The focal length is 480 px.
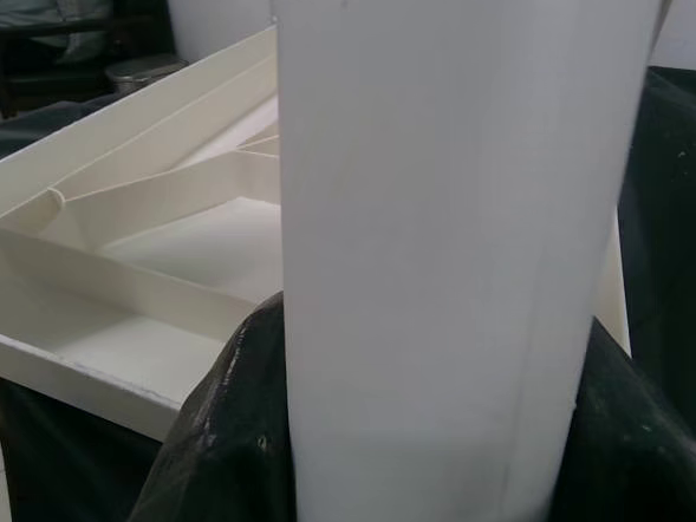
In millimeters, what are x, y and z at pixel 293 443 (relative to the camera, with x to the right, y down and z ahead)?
(-7, 23, 61)

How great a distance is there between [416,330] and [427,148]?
0.067 feet

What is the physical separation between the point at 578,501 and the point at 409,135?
49 millimetres

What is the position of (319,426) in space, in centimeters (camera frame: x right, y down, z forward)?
(-0.3, 2.0, 5.9)

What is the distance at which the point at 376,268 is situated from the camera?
0.05 metres

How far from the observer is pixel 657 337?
7.68 inches

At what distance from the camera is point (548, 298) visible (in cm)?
5.5

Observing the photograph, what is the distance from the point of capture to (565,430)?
6.0cm

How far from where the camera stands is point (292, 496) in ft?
0.20

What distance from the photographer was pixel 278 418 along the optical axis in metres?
0.06

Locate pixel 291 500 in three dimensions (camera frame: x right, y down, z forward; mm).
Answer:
(-7, 31, 62)

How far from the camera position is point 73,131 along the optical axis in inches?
9.12

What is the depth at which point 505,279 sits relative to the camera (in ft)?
0.17

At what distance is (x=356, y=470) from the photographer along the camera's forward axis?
5.9 centimetres

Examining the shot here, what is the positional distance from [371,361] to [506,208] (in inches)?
0.92

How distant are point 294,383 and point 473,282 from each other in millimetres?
25
